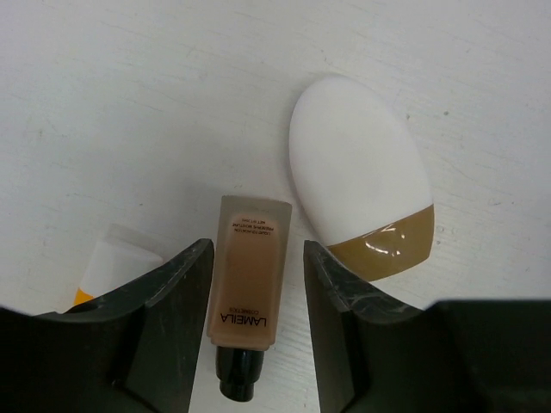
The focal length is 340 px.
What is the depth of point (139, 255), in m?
0.169
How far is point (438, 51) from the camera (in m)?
0.177
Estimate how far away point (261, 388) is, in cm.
18.4
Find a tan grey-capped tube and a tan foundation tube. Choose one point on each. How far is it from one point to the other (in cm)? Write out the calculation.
Tan grey-capped tube: pixel (360, 178), depth: about 15.6 cm
Tan foundation tube: pixel (253, 225), depth: about 14.9 cm
Gap in the image plane: about 5.3 cm
Depth gap = 15.6 - 14.9 = 0.7 cm
Straight-line distance = sqrt(gap in the image plane^2 + depth gap^2) = sqrt(5.3^2 + 0.7^2) = 5.3 cm
